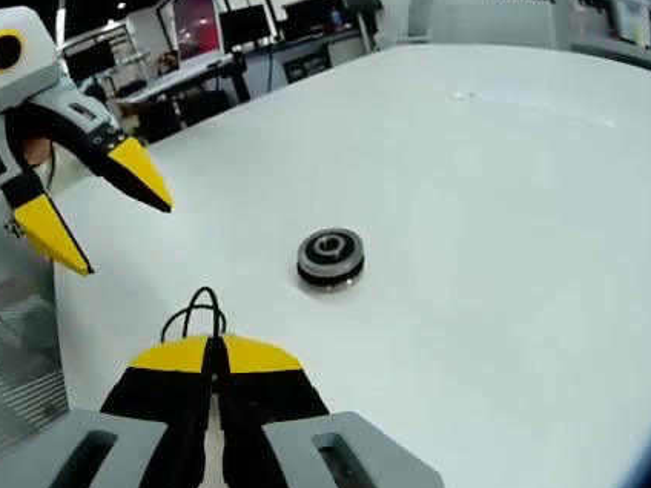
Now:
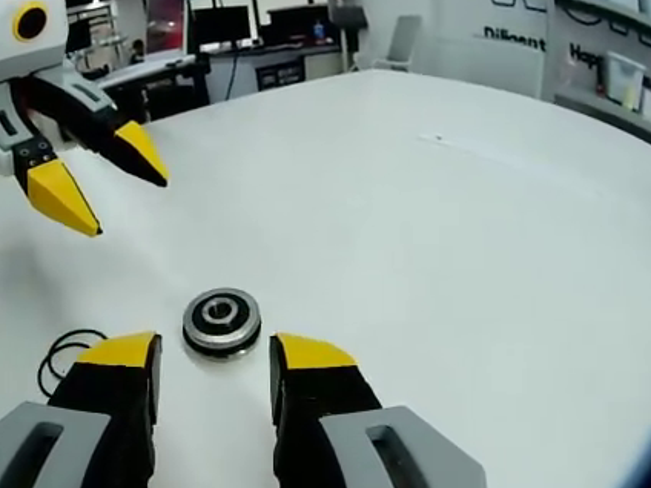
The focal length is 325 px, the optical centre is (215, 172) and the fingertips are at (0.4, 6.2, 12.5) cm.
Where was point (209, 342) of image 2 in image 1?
[320, 271]
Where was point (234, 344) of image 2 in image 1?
[342, 272]
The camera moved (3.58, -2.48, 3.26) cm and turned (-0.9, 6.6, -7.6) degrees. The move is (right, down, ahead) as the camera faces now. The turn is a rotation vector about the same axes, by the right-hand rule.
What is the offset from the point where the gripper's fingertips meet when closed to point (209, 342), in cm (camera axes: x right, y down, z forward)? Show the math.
Same point in image 1: (320, 271)
Lens distortion: too large to triangulate
Depth ~ 14.8 cm
Right of the camera ~ -0.3 cm
Down from the camera ~ 8.6 cm
Offset = (right, down, depth) - fingertips = (-0.3, 8.6, 14.8) - (0.4, 6.2, 12.5) = (-0.7, 2.4, 2.3) cm
Between the fingers? no
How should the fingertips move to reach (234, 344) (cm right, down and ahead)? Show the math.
Same point in image 1: (342, 272)
Lens distortion: too large to triangulate
Depth ~ 14.8 cm
Right of the camera ~ 1.0 cm
Down from the camera ~ 8.7 cm
Offset = (right, down, depth) - fingertips = (1.0, 8.7, 14.8) - (0.4, 6.2, 12.5) = (0.6, 2.5, 2.3) cm
Between the fingers? no
